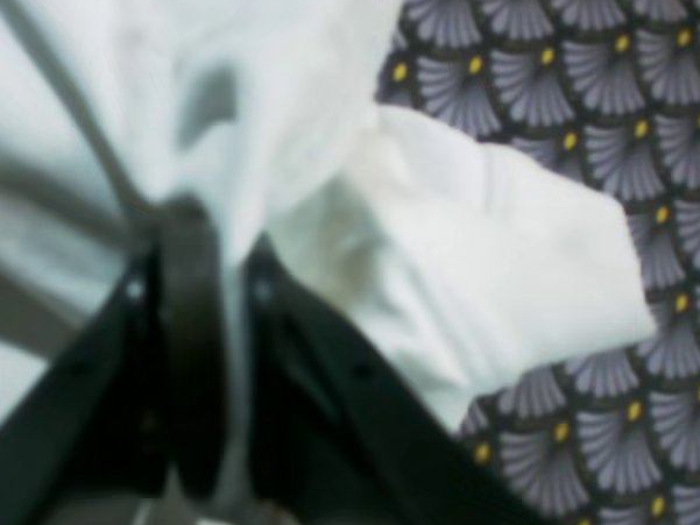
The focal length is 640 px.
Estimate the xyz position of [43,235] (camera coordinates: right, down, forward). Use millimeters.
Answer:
(-63, -6, 125)

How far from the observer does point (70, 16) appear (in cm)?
12.1

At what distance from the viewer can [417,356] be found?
14.7 cm

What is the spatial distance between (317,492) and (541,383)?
0.425 feet

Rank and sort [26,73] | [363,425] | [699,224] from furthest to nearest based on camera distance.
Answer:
[699,224] → [26,73] → [363,425]

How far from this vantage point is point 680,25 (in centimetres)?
24.6

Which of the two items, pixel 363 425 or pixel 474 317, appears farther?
pixel 474 317

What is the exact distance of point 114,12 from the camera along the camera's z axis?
12.7 cm

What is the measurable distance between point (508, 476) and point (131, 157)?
0.449 feet

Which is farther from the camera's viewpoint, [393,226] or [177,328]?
[393,226]

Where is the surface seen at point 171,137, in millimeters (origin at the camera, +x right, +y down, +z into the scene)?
(-35, -25, 125)

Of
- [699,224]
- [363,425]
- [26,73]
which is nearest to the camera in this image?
[363,425]

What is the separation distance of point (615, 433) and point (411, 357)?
9.2 cm

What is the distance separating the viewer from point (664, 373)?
0.216 meters

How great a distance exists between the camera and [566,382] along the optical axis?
0.664 ft

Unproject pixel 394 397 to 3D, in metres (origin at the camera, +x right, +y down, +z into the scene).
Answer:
(0.005, 0.017, 0.079)

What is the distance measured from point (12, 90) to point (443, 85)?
12.8cm

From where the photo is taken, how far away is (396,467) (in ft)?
0.221

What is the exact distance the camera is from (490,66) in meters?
0.213

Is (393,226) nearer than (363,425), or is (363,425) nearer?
(363,425)

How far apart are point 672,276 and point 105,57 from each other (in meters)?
0.185

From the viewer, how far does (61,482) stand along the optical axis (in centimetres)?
6.0

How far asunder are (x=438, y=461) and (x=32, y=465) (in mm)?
43
